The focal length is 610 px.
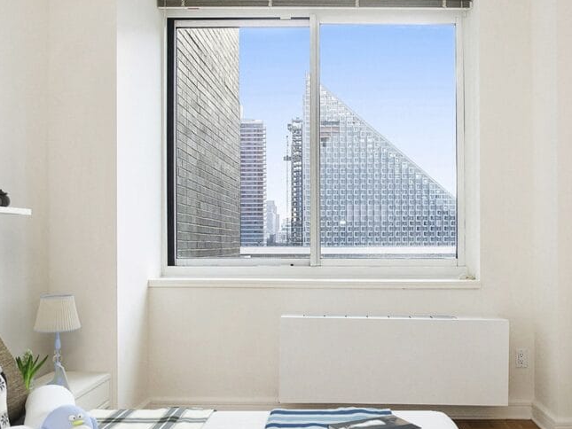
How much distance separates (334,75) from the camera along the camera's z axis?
4.39 metres

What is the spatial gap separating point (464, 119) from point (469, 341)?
1.58 meters

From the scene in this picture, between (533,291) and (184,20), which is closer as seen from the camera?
(533,291)

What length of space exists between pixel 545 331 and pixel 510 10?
6.84 feet

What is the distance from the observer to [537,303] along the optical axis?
3755mm

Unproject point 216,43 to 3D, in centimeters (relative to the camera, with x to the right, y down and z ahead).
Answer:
(-47, -121, 455)

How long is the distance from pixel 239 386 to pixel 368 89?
87.7 inches

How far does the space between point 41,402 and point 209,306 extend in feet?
6.36

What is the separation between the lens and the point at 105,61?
12.0ft

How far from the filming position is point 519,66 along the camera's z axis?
3897 millimetres

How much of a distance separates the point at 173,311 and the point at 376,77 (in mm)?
2129

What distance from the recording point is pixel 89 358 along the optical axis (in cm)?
356

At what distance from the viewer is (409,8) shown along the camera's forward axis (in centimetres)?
419

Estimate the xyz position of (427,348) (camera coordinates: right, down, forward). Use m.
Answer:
(0.87, 0.83, 3.66)

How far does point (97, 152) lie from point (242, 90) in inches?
49.9

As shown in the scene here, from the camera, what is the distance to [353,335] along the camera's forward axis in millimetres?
3734

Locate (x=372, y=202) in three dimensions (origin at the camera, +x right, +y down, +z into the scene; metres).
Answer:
(0.63, -0.08, 4.31)

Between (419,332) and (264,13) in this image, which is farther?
(264,13)

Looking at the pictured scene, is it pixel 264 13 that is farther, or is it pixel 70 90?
pixel 264 13

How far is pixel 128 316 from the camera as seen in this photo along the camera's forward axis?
3.74 meters

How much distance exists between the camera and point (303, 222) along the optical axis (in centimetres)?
437
